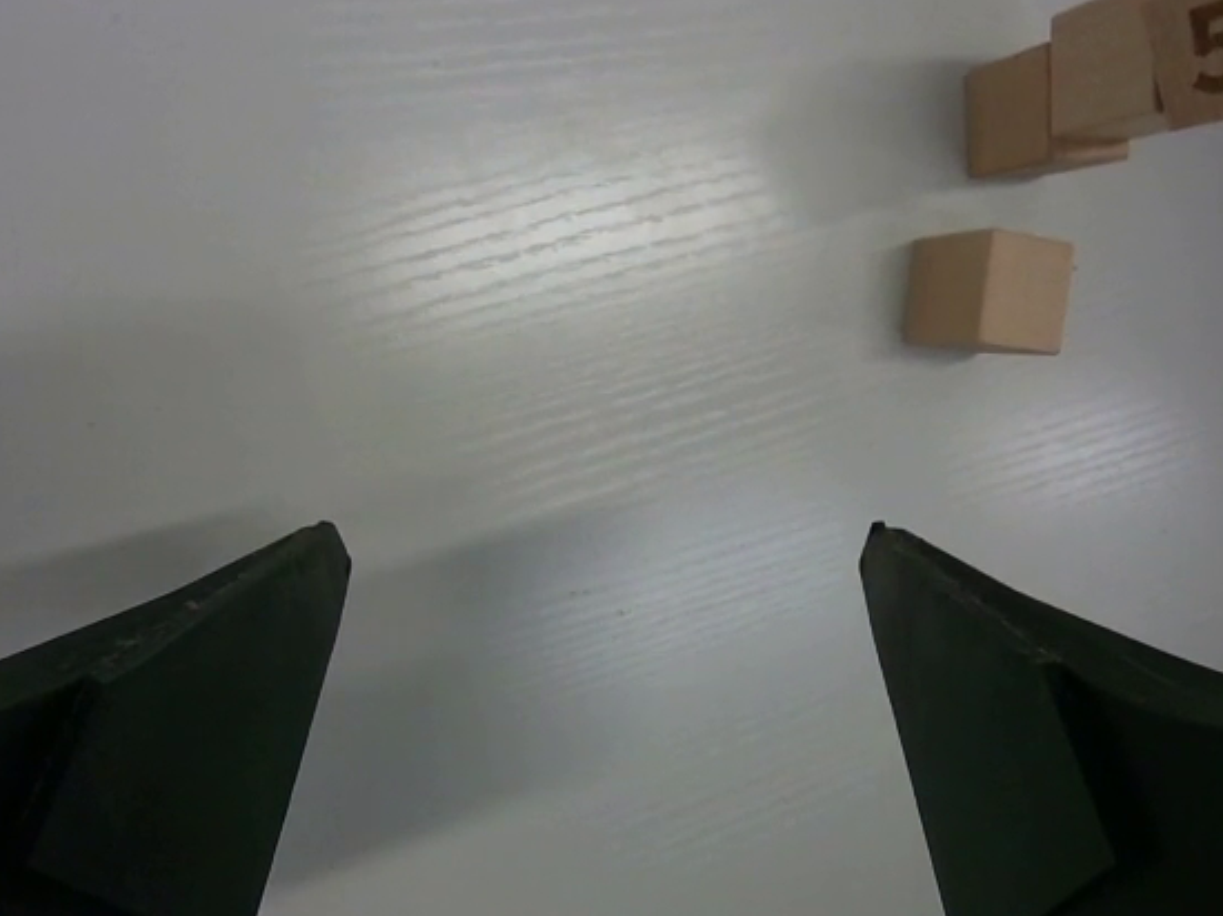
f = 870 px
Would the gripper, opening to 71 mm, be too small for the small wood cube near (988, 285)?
no
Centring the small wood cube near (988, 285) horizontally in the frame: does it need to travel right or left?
left
